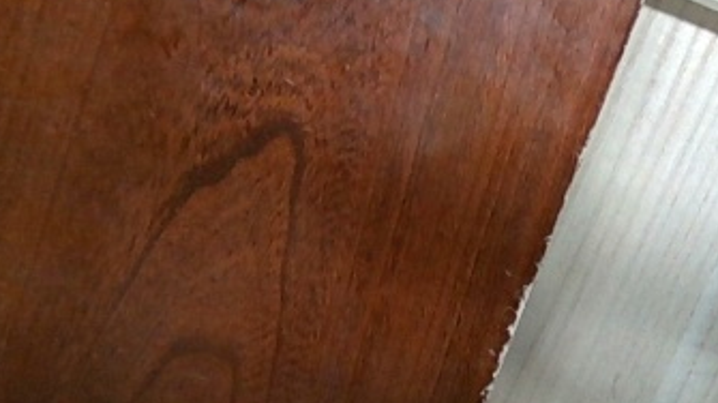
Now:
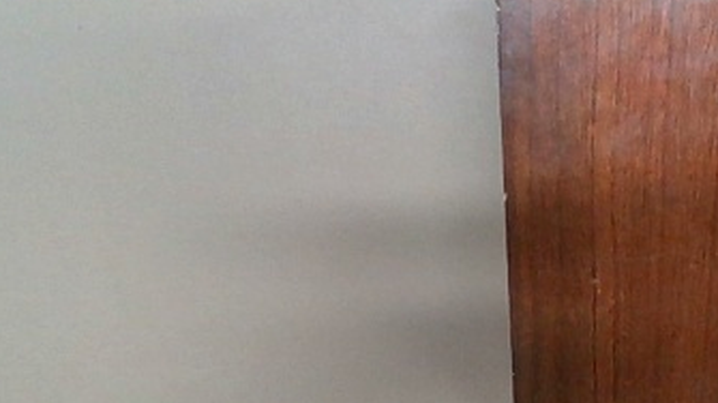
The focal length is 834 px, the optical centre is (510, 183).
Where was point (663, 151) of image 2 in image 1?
out of view
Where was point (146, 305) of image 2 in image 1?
out of view
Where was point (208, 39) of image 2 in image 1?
out of view
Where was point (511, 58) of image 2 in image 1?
out of view
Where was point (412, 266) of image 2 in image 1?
out of view
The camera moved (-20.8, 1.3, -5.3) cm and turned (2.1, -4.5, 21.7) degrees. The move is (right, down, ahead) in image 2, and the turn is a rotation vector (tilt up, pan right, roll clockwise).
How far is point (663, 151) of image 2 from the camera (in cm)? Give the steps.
In image 1: out of view, so can't triangulate
Estimated depth ≈ 34.2 cm
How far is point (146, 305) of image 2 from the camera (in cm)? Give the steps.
In image 1: out of view, so can't triangulate
Estimated depth ≈ 57.9 cm
